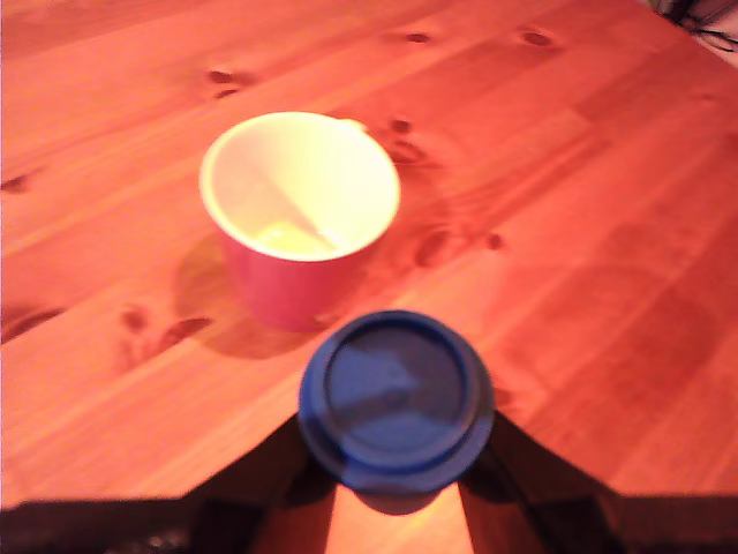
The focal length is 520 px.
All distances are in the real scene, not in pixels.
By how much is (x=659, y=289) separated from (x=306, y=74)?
11.03 inches

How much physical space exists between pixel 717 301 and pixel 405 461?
1.065ft

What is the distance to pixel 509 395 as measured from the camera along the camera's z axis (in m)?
0.27

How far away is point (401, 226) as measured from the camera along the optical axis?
320mm

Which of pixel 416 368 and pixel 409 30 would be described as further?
pixel 409 30

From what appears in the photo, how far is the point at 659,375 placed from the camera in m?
0.29

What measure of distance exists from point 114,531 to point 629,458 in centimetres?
27.0

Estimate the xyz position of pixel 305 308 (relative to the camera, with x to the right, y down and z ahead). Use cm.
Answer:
(-3.1, 1.3, 24.2)

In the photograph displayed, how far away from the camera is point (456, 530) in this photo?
23.4cm

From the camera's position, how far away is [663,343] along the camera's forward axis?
306 millimetres

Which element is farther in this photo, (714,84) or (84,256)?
(714,84)

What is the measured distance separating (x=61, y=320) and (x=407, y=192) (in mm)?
206

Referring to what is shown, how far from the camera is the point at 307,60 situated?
0.39m

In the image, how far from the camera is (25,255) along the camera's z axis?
0.27 metres

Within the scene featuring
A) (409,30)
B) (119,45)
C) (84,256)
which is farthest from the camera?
(409,30)

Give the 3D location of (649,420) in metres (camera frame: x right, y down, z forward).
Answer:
(0.148, 0.074, 0.279)

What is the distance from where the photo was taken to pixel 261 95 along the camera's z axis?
360mm
